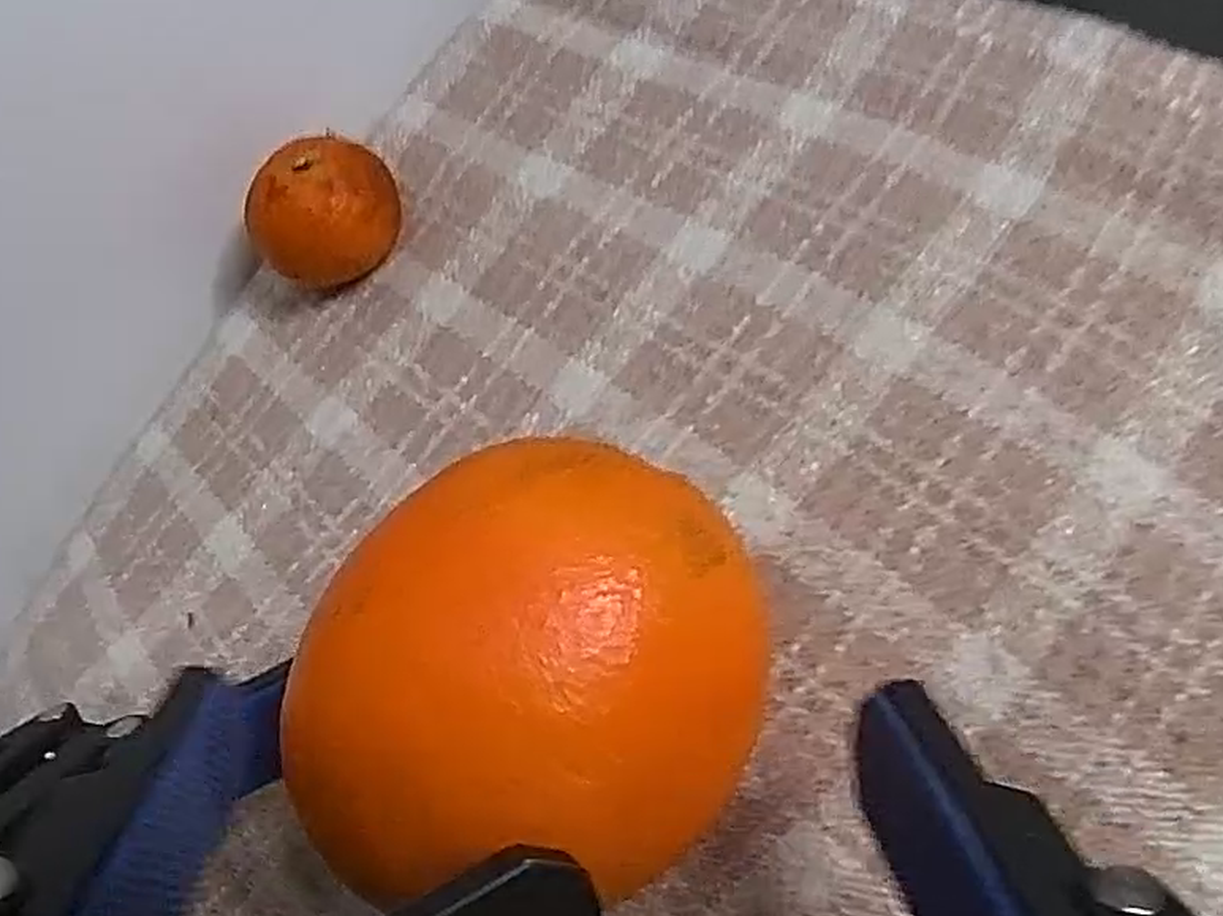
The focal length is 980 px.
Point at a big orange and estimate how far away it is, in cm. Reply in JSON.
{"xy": [527, 662], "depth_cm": 11.0}
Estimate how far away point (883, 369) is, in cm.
16.1
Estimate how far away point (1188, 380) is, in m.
0.131
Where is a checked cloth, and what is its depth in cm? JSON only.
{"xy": [1089, 385], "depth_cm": 14.0}
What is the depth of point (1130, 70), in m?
0.155
